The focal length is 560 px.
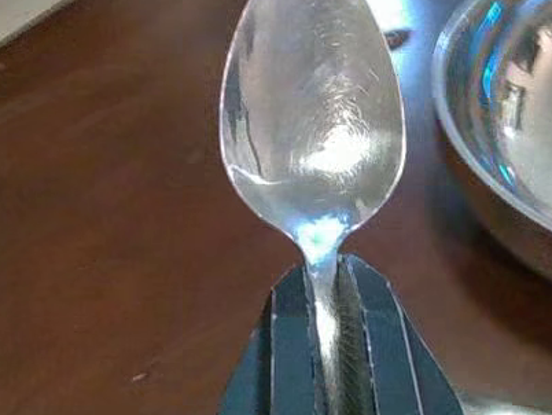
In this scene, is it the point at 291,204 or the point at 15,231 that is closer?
the point at 291,204

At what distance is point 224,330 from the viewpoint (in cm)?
23.3

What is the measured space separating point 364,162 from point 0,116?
32.8cm

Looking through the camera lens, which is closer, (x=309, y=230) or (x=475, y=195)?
(x=309, y=230)

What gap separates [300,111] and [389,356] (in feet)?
0.202

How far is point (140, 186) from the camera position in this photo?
0.981 feet

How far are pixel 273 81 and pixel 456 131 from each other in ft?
0.305

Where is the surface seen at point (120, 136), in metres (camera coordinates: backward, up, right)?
(-0.329, 0.042, -0.092)

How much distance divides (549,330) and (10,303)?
23.8 cm

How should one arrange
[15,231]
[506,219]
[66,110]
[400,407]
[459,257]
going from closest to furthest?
[400,407] → [506,219] → [459,257] → [15,231] → [66,110]

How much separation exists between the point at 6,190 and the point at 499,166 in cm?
26.8

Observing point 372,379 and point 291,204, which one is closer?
point 372,379

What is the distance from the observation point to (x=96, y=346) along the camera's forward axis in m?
0.243

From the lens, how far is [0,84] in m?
0.395

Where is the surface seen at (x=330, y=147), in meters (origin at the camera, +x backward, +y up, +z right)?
(-0.120, 0.013, 0.012)

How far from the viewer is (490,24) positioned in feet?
0.724

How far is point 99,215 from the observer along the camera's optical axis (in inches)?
11.50

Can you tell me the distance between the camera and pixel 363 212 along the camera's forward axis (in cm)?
11.4

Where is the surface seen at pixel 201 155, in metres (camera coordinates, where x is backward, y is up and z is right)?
(-0.302, 0.028, -0.041)

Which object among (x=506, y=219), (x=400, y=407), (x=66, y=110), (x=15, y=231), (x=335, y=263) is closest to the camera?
(x=400, y=407)

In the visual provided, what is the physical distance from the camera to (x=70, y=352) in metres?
0.244

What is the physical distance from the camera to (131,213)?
0.287m

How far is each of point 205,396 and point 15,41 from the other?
0.341 metres
